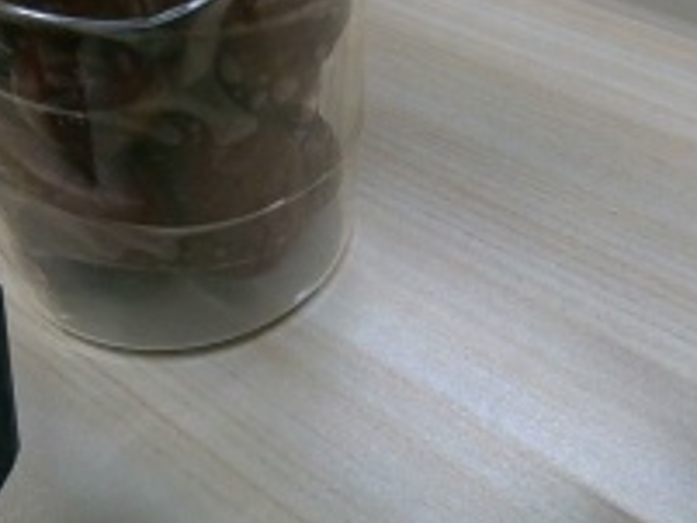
What distance is pixel column 161, row 209 from the camera at? [millimetres] Leave out the unit. 99
distance camera pixel column 490, row 365
[millimetres] Leave out the unit. 124
So which is further, pixel column 591, row 244 or pixel column 646, row 521? pixel column 591, row 244
Would you say pixel column 417, row 202 sits under 330 mm away from the camera? (Y/N) Y.
Between pixel column 646, row 521 and pixel column 591, row 244, how far is it? [millimetres] Leave out the unit. 51
Report the depth value at pixel column 667, row 341. [millimetres] Leave out the unit. 128
What's the z-distance of pixel column 455, row 431 from the camera? [millimetres] Leave out the unit. 116
